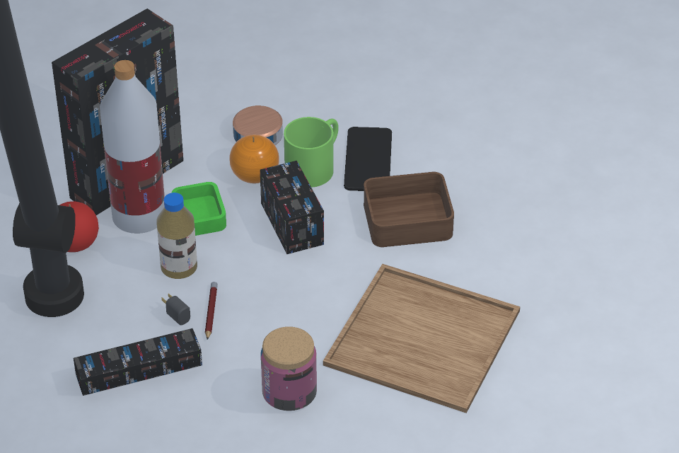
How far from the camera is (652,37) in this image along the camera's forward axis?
11.271 ft

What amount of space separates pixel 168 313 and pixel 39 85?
628 mm

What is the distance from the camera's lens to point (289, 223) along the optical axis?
117.33 inches

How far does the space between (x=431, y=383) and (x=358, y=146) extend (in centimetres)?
54.1

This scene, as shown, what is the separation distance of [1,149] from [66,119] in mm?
270

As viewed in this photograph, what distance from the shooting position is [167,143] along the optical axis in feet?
10.28

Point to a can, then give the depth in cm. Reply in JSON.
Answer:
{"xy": [258, 123], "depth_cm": 320.6}

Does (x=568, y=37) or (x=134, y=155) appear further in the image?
(x=568, y=37)

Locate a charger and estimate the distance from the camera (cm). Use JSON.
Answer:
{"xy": [177, 309], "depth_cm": 289.2}

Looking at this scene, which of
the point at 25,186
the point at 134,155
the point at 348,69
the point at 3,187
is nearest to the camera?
the point at 25,186

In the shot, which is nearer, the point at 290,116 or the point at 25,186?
the point at 25,186

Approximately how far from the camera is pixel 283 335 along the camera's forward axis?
9.033 feet

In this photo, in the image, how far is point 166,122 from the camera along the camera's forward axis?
122.15 inches

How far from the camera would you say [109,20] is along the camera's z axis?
3.47 m

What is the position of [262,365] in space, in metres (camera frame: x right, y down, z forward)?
(-0.113, 0.203, 2.752)

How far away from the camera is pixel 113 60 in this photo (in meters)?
2.93

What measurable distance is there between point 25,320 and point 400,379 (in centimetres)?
59.1

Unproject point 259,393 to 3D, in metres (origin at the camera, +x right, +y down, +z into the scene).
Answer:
(-0.119, 0.248, 2.812)

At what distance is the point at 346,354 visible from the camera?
2865mm
